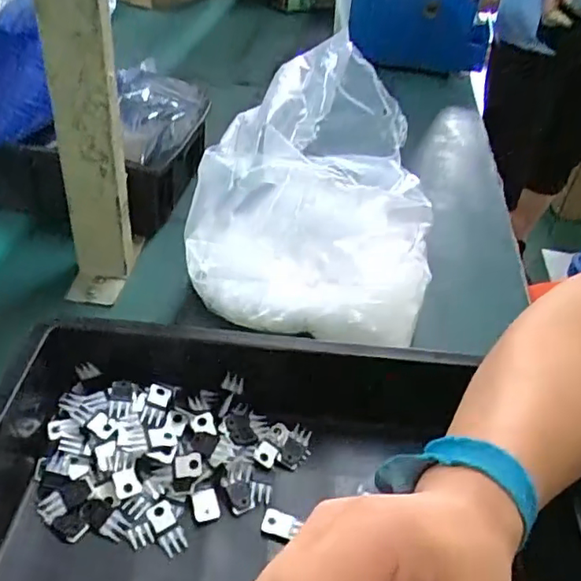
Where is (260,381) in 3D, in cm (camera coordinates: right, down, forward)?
(-2.2, 6.8, 44.3)

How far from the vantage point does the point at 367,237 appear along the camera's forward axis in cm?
46.5

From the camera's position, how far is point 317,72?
1.592 feet

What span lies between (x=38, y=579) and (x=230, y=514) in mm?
120

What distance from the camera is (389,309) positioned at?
50.7cm

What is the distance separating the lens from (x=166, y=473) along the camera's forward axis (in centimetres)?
39.8

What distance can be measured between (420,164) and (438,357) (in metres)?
0.49

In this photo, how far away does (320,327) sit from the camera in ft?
1.68

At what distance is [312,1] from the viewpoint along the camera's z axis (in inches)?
64.36

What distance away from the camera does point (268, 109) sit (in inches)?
16.55

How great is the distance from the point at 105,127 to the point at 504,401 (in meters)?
0.38

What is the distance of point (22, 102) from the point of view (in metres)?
0.61

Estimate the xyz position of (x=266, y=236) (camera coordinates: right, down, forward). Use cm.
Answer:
(-1.8, -4.0, 44.6)

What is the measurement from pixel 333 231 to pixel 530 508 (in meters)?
0.24

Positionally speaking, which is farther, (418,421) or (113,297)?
(113,297)

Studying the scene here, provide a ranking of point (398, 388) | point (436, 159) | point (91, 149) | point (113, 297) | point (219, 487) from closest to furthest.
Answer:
point (219, 487) → point (398, 388) → point (91, 149) → point (113, 297) → point (436, 159)

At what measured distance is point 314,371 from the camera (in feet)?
1.44

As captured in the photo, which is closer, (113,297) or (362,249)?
(362,249)

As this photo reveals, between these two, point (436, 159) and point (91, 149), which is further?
point (436, 159)

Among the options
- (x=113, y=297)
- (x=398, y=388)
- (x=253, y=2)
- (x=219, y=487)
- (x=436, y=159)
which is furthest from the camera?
(x=253, y=2)

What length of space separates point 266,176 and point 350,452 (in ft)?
0.71

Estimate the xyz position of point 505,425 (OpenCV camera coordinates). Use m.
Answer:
(0.113, 0.071, 0.313)
